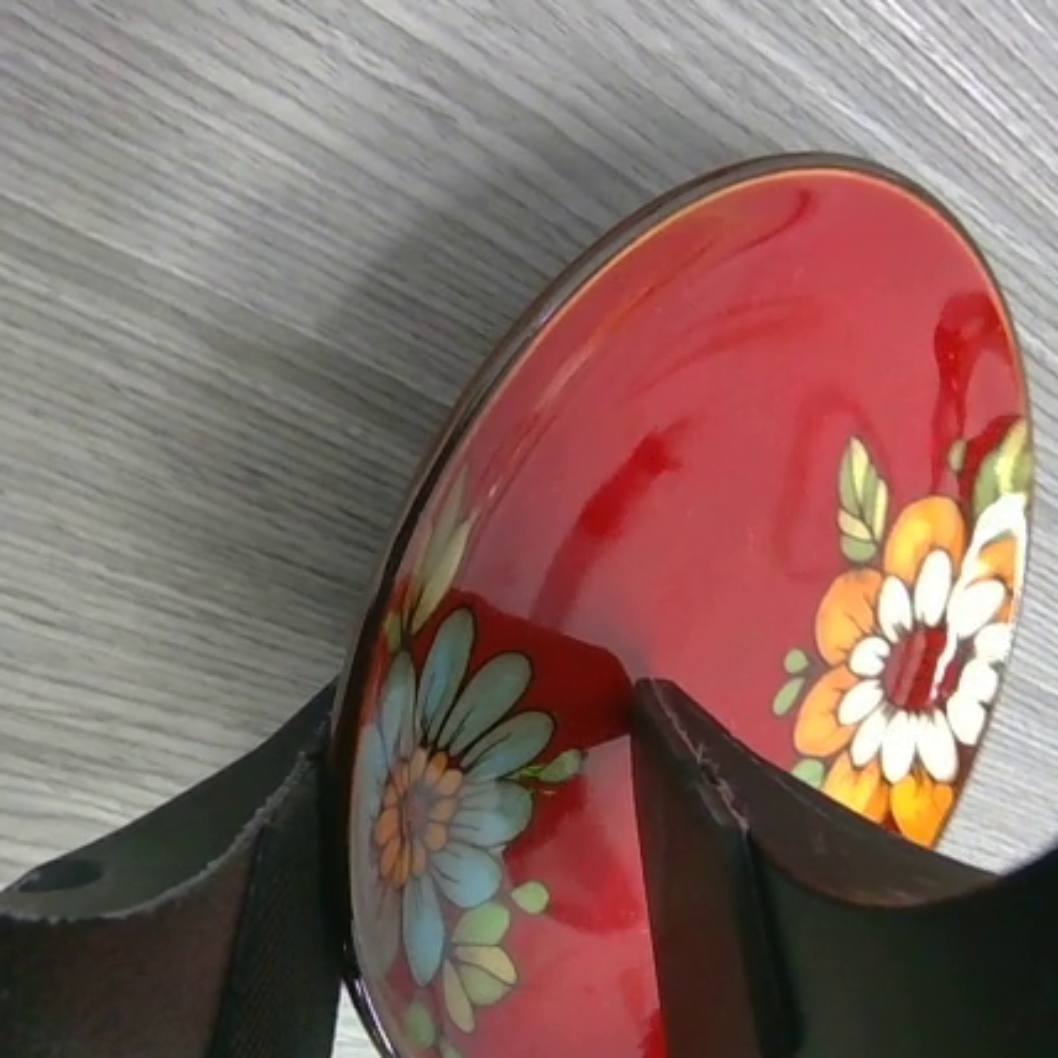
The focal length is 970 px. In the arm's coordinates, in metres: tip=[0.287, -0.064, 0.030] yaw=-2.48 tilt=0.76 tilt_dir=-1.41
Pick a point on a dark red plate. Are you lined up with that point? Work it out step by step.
Dark red plate: pixel (735, 468)
Spot straight below the gripper: (509, 697)
Gap right in the picture ≈ 0.036 m
Gap up in the picture ≈ 0.034 m
Picture right, in the arm's axes = (cos(yaw), sin(yaw)) = (cos(-2.48), sin(-2.48)) = (-0.789, -0.614)
Picture up, in the arm's axes = (-sin(yaw), cos(yaw)) = (0.614, -0.789)
Move = gap right * picture right + gap up * picture up = 0.036 * (-0.789, -0.614) + 0.034 * (0.614, -0.789) = (-0.008, -0.049) m
New position = tip + move = (0.287, -0.064) + (-0.008, -0.049) = (0.279, -0.113) m
Length of the move = sqrt((-0.008)^2 + (-0.049)^2) = 0.050 m
Lined up (within 0.02 m)? 0.050 >= 0.02, so no
